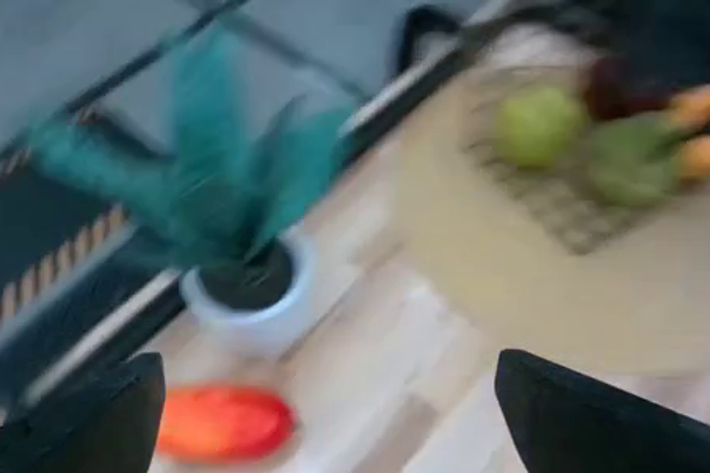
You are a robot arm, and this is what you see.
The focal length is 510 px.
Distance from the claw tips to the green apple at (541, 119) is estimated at 44 centimeters.
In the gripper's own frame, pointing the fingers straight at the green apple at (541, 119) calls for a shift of 22 centimeters to the right and 4 centimeters up.
